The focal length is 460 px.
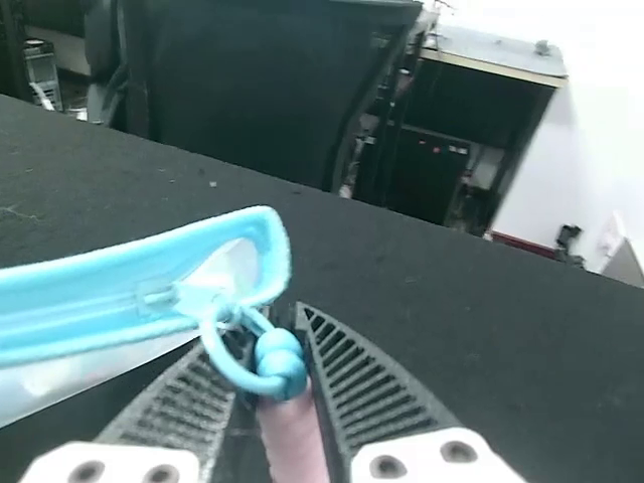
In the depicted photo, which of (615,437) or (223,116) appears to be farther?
(223,116)

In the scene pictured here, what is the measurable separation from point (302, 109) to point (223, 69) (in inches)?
4.40

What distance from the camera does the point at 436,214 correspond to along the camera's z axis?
1279 millimetres

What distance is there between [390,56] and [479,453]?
54.8 cm

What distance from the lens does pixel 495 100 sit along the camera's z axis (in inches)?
45.12

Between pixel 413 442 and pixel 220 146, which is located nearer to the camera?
pixel 413 442

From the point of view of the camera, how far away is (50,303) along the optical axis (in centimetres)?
11.6

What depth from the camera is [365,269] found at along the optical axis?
1.225ft

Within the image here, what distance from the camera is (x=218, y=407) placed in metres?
0.091

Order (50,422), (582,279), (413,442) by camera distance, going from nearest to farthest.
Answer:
(413,442), (50,422), (582,279)

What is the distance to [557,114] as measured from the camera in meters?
1.134

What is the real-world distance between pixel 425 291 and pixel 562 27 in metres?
1.077

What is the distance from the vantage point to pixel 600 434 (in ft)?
0.911

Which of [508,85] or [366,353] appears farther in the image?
[508,85]

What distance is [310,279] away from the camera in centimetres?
35.5

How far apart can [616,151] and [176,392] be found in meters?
1.256

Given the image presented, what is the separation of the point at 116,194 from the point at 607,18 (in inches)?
45.84

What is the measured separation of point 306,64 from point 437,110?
2.398 feet

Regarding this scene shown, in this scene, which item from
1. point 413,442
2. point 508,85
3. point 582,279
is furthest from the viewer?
point 508,85

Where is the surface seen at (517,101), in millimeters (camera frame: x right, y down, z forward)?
(498, -334, 1134)

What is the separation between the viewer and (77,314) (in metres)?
0.119

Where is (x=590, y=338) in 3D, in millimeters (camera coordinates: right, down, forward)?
(204, 76, 342)

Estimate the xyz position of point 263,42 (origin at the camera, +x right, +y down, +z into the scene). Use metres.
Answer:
(-0.065, -0.235, 0.557)
